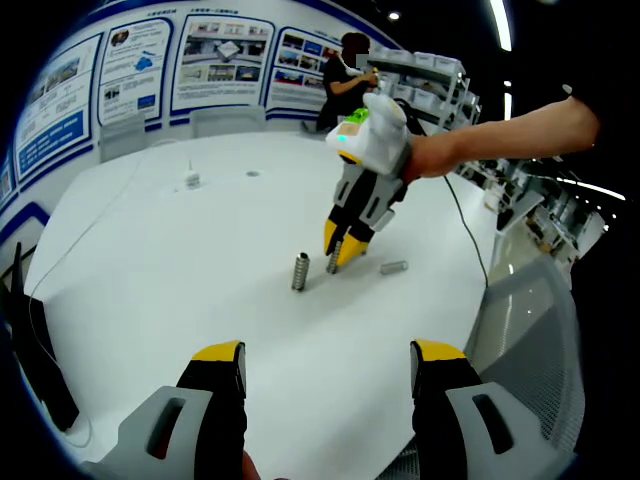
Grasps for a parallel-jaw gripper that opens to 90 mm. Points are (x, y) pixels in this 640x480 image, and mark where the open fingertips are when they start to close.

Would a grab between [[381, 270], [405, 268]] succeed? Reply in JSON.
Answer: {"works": false, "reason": "too_narrow"}

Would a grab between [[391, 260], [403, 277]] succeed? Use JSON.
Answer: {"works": true}

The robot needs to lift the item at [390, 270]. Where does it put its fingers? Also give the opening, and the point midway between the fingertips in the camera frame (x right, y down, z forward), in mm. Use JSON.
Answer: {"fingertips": [[372, 271], [412, 267]], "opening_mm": 85, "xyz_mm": [113, 40, 331]}

